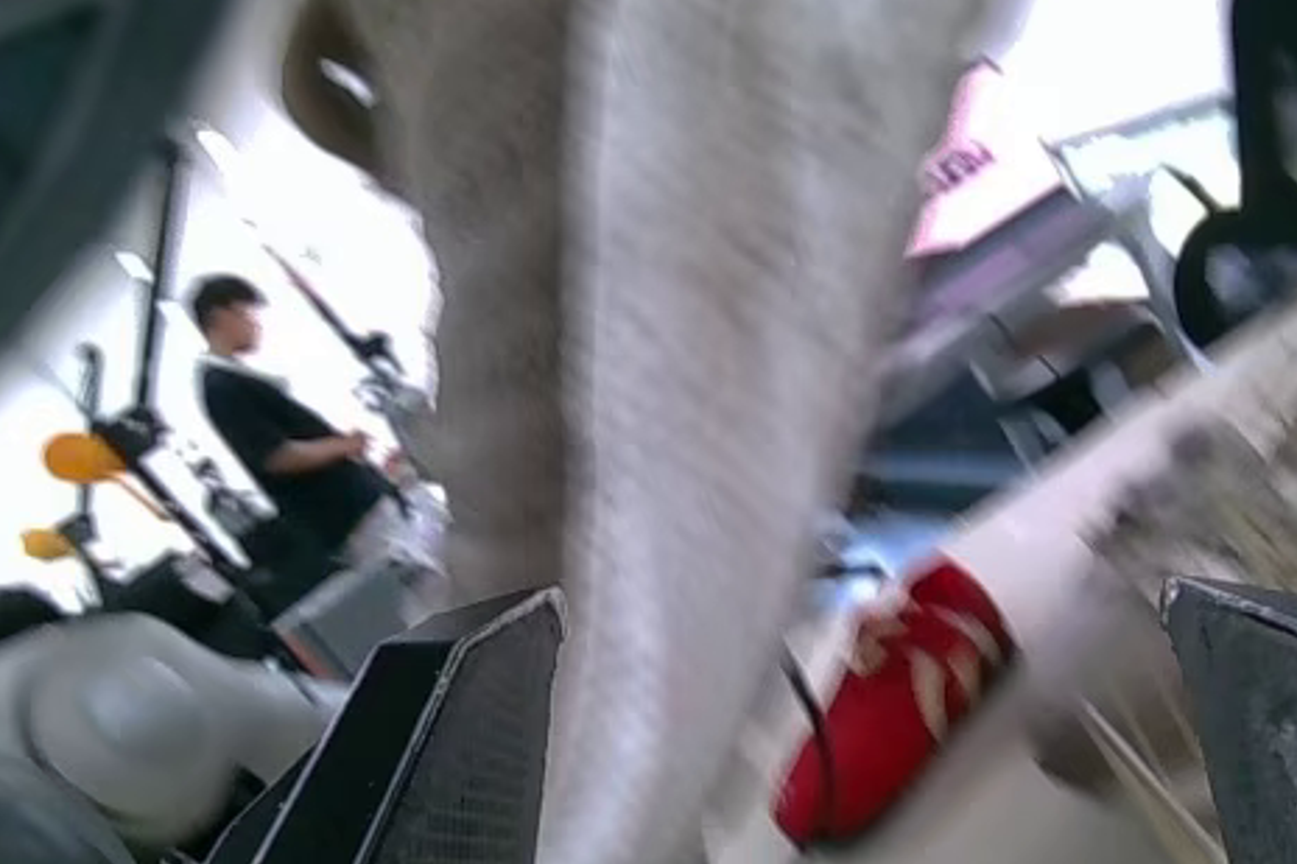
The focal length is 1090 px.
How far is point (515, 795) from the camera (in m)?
0.089
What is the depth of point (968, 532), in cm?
73.5
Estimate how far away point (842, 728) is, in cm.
52.2
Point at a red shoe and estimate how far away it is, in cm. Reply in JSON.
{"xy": [932, 650], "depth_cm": 53.1}
